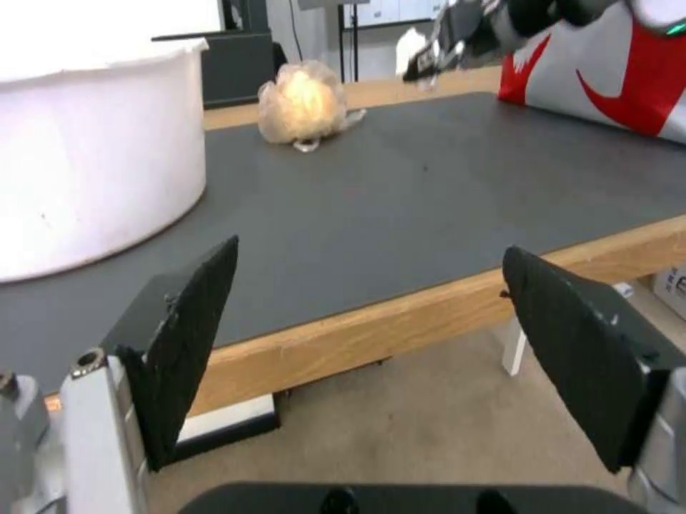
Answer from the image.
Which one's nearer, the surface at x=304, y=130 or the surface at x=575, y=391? the surface at x=575, y=391
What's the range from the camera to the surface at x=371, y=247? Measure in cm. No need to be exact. about 24 centimeters
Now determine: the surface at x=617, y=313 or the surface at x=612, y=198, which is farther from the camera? the surface at x=612, y=198
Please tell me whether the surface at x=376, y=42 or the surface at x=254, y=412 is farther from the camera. the surface at x=376, y=42
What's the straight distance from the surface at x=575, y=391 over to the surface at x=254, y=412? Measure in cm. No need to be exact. about 111 centimeters
